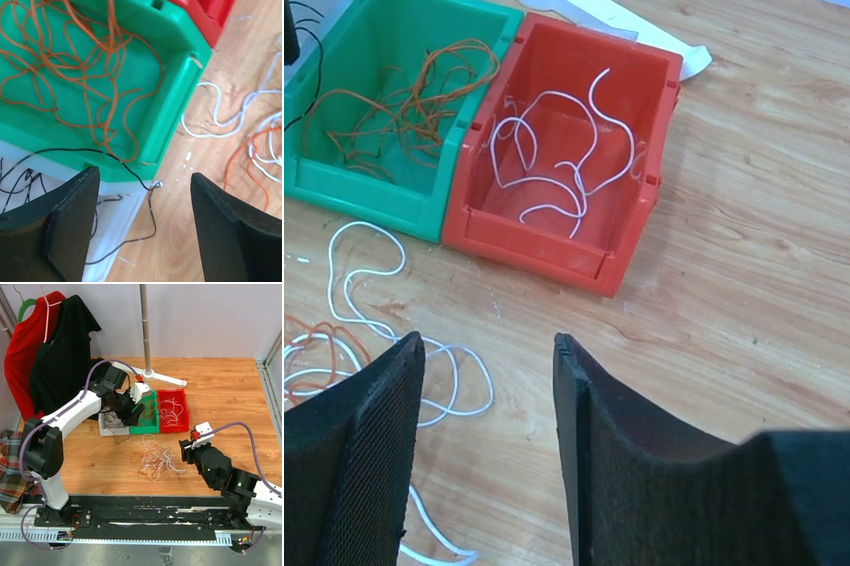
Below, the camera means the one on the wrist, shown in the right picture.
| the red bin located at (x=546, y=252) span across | 121 mm |
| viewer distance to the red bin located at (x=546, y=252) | 324 mm |
